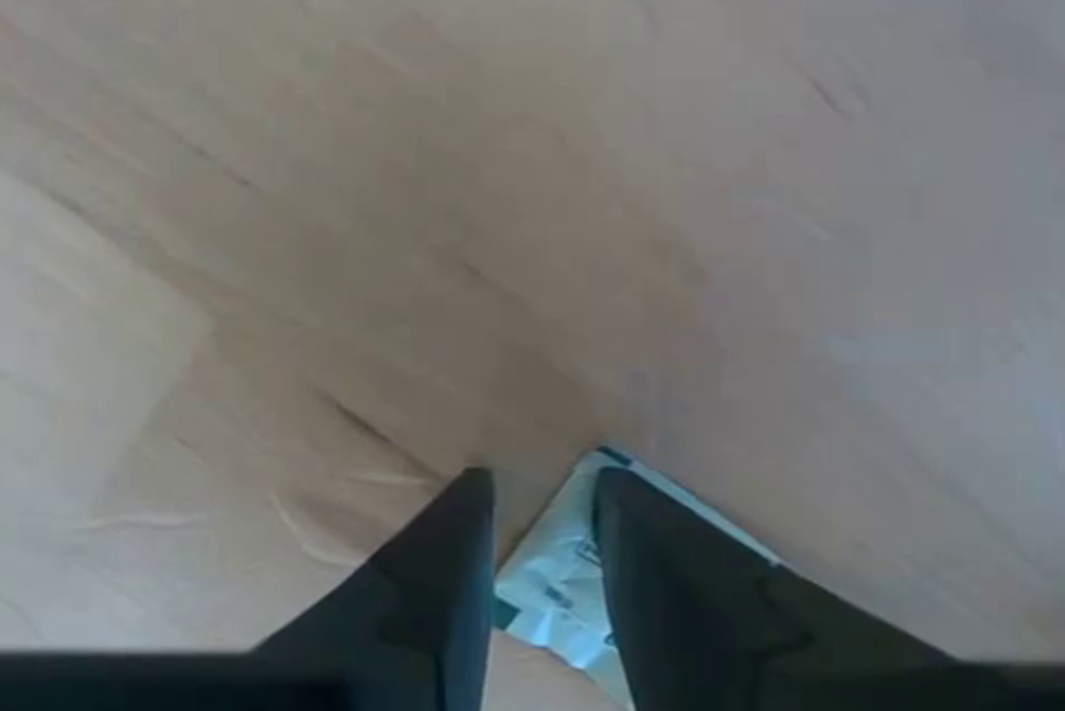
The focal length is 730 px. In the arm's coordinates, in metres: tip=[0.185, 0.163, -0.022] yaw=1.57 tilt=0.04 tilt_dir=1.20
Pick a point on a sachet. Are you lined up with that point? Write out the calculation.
Sachet: pixel (553, 569)
Going straight down, the gripper lands at: (544, 492)
Offset right in the image: about 0.001 m
Offset up in the image: about -0.009 m
Image right, in the arm's axes = (cos(yaw), sin(yaw)) = (cos(1.57), sin(1.57)) = (0.001, 1.000)
Image up, in the arm's axes = (-sin(yaw), cos(yaw)) = (-1.000, 0.001)
Move = offset right * image right + offset up * image up = 0.001 * (0.001, 1.000) + (-0.009) * (-1.000, 0.001) = (0.009, 0.001) m
New position = tip + move = (0.185, 0.163) + (0.009, 0.001) = (0.194, 0.164) m
Distance to move = sqrt(0.009^2 + 0.001^2) = 0.009 m
Lined up (within 0.02 m)? 0.009 < 0.02, so yes
